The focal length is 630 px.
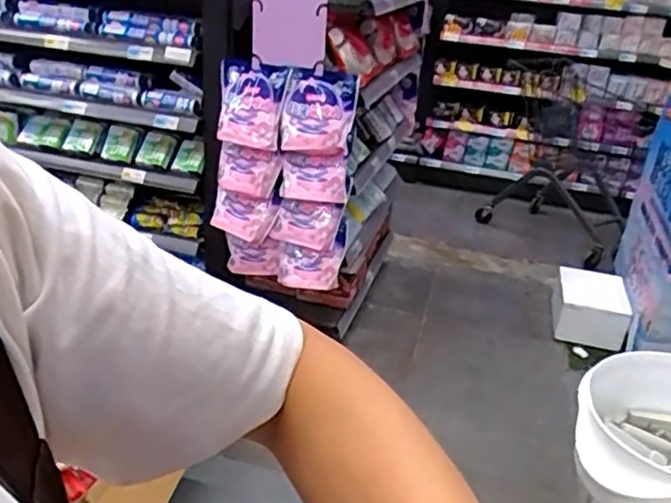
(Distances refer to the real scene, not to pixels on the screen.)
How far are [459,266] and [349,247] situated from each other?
879 millimetres

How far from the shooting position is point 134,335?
262 mm

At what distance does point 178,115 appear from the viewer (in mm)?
1912

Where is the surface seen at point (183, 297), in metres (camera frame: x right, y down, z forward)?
(-0.069, 0.021, 0.286)

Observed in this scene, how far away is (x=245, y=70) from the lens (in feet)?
5.806

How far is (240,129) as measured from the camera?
70.12 inches

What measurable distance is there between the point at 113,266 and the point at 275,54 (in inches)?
62.40

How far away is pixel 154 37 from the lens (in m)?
1.829

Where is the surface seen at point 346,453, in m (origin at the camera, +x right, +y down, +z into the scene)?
(0.005, 0.091, 0.283)

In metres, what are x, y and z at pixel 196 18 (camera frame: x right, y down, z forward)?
(-0.403, -0.675, 1.816)

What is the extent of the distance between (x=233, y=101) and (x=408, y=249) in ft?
4.352

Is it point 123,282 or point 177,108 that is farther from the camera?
point 177,108

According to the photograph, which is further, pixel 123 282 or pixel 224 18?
pixel 224 18

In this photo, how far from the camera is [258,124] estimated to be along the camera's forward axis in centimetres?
177.0

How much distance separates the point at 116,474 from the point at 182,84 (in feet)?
5.819

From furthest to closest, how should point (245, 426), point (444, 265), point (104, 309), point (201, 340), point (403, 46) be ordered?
1. point (444, 265)
2. point (403, 46)
3. point (245, 426)
4. point (201, 340)
5. point (104, 309)

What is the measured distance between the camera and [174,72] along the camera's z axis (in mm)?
1953

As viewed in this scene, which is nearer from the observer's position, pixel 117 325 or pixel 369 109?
pixel 117 325

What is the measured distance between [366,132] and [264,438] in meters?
2.009

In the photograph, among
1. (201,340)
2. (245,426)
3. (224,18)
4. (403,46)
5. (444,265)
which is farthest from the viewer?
(444,265)

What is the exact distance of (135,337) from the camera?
26.2 cm

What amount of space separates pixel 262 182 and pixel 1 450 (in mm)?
1652

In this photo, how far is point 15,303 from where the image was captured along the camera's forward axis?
22.3 cm
